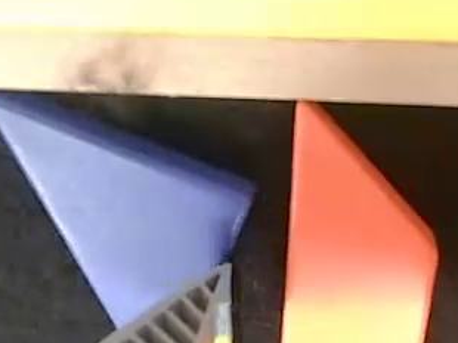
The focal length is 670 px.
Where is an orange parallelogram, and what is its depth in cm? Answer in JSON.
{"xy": [358, 283], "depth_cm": 12.1}
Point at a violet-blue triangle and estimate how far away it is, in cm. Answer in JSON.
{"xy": [121, 200], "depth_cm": 12.4}
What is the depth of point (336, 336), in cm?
12.7
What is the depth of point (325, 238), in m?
0.119
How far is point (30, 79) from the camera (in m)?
0.117
